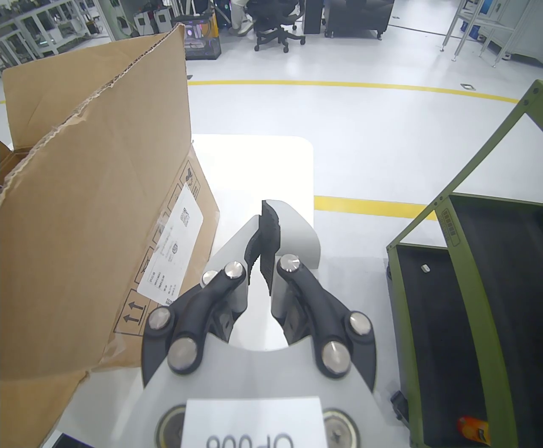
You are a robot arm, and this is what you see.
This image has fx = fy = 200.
Input: how far the point at (412, 20) from the point at (265, 88)
Give it in feet.
Output: 10.8
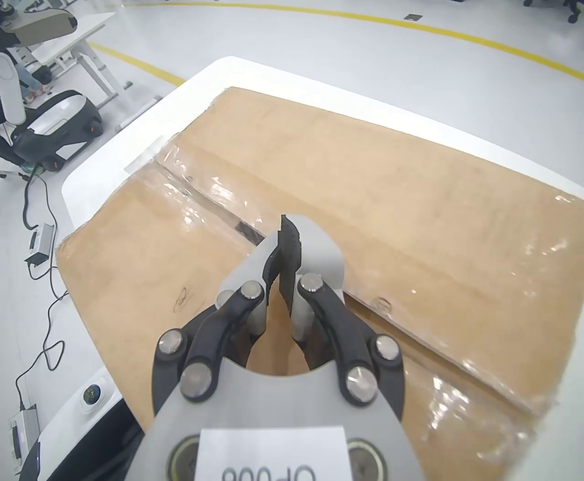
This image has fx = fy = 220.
Input: how far the point at (480, 268) from the point at (351, 11)
Give it in feet.
Output: 8.9
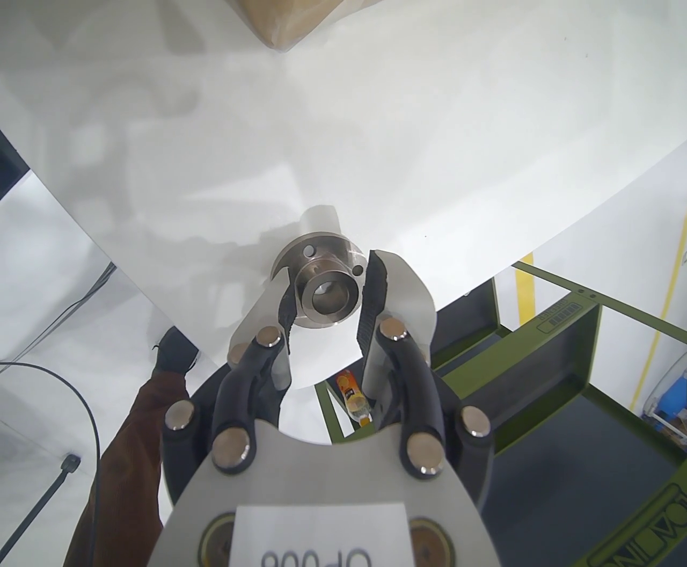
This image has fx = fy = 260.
Input: how far the point at (583, 185) from the point at (300, 264)
Give it in feet.
Output: 0.7
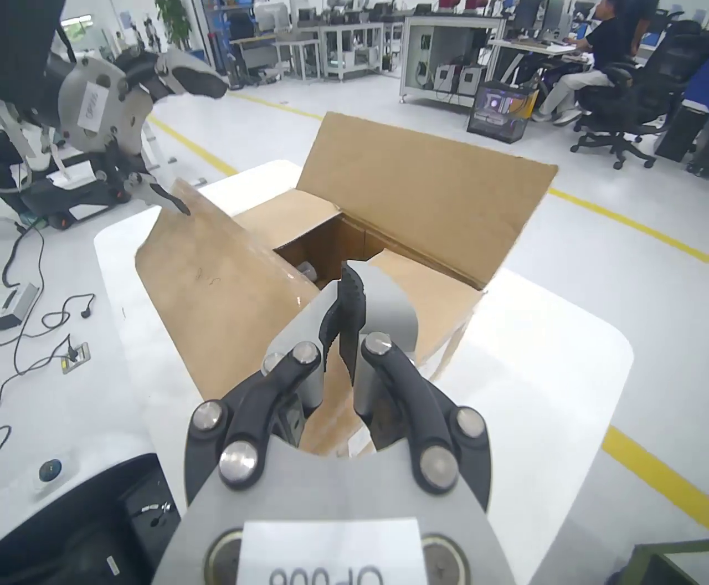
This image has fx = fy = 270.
Input: how far the point at (462, 118) from the point at (562, 391)
Give it in feet.
Output: 10.9
